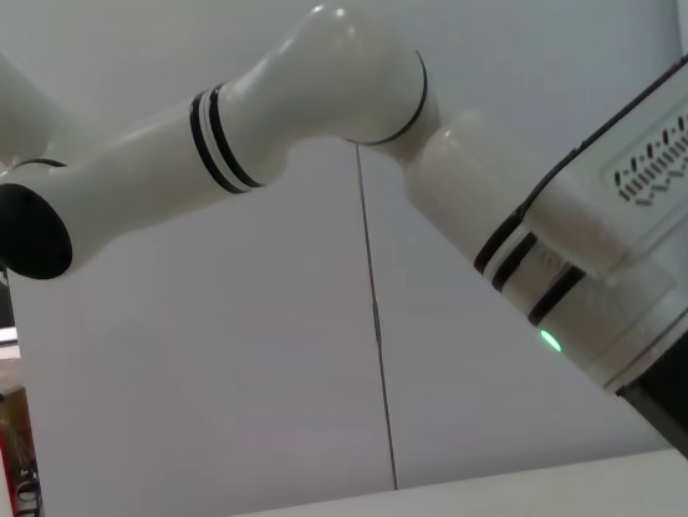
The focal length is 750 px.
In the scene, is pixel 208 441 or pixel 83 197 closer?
pixel 83 197

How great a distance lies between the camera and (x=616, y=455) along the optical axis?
0.866 metres

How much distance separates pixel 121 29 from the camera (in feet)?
2.633

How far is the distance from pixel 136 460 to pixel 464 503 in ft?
1.181

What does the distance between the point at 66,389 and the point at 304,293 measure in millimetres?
281

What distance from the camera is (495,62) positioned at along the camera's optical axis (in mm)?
826

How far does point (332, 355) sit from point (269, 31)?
0.358m

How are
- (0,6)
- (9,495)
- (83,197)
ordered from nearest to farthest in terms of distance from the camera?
(83,197) → (0,6) → (9,495)

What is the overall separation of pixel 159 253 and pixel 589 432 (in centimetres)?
52.1

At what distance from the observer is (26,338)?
82.1cm

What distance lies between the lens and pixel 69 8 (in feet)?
2.621

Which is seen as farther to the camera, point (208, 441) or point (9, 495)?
point (9, 495)

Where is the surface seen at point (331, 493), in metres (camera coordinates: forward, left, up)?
(0.845, 0.014, -0.265)

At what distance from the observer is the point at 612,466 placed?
0.850m

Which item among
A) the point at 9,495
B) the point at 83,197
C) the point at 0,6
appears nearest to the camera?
the point at 83,197

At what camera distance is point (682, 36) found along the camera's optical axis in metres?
0.830

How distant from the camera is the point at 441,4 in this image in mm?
818

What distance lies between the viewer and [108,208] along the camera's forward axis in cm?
43.7

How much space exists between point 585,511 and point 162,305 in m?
0.482

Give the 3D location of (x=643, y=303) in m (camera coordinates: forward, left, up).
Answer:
(0.387, -0.152, -0.023)

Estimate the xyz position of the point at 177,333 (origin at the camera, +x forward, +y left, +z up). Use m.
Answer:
(0.827, 0.184, -0.082)

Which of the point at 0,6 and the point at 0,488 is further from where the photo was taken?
the point at 0,488

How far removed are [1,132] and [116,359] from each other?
42.7cm
